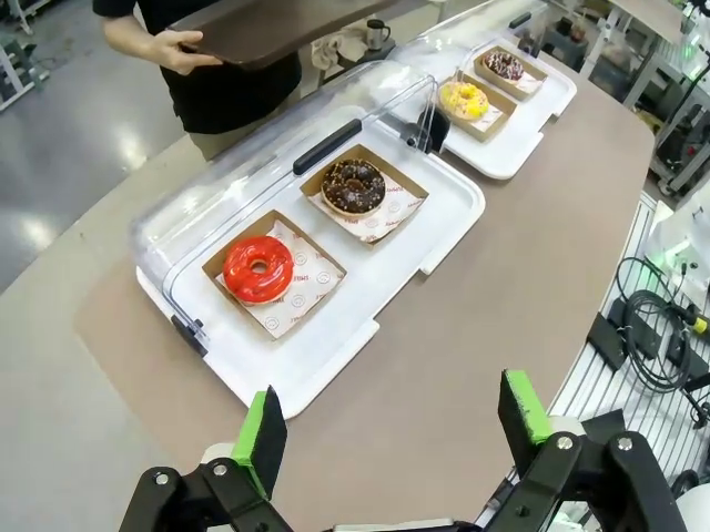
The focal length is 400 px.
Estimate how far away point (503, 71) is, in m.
0.746
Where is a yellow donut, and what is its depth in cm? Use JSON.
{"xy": [464, 100], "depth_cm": 66.8}
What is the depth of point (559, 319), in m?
0.541
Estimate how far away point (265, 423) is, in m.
0.118
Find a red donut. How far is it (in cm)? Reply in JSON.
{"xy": [259, 268], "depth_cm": 51.0}
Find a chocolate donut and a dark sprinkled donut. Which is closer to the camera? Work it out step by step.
Chocolate donut: pixel (354, 186), depth ~ 56.7 cm
Dark sprinkled donut: pixel (506, 65), depth ~ 75.0 cm
Compare the depths: 56.7 < 75.0
Answer: chocolate donut
